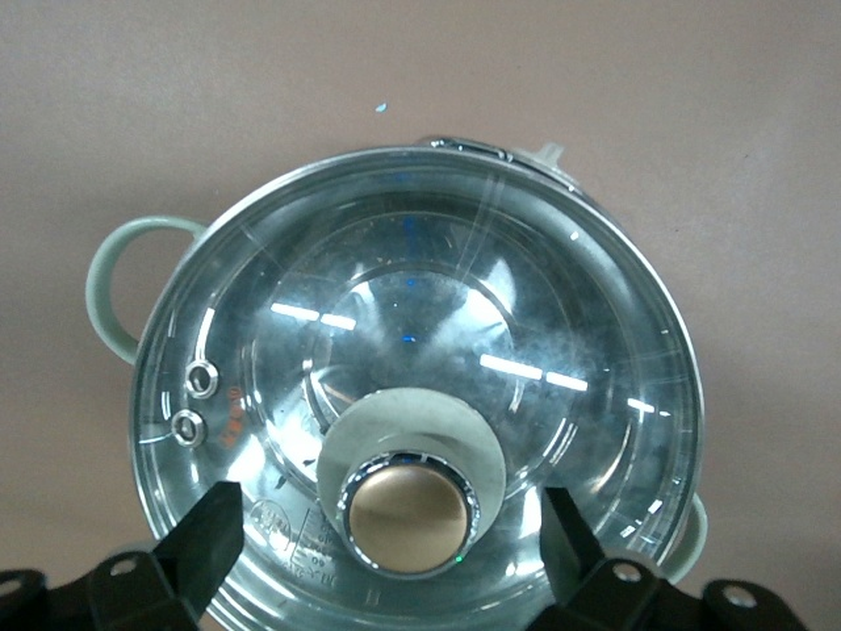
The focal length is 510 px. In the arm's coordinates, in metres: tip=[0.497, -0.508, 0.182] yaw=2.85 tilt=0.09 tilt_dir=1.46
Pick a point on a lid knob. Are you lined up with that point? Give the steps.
Lid knob: at (406, 510)
Where the gripper would land: (392, 513)
Offset right in the image ≈ 0.005 m
Offset up in the image ≈ 0.008 m
Image right, in the arm's axes = (cos(yaw), sin(yaw)) = (cos(2.85), sin(2.85)) = (-0.958, 0.287)
Image up, in the arm's axes = (-sin(yaw), cos(yaw)) = (-0.287, -0.958)
Move = offset right · image right + offset up · image up = 0.005 · (-0.958, 0.287) + 0.008 · (-0.287, -0.958) = (-0.007, -0.006) m
New position = tip + move = (0.497, -0.508) + (-0.007, -0.006) = (0.490, -0.514) m
Length of the move = √((-0.007)² + (-0.006)²) = 0.009 m
Lined up (within 0.02 m)? 0.009 < 0.02, so yes
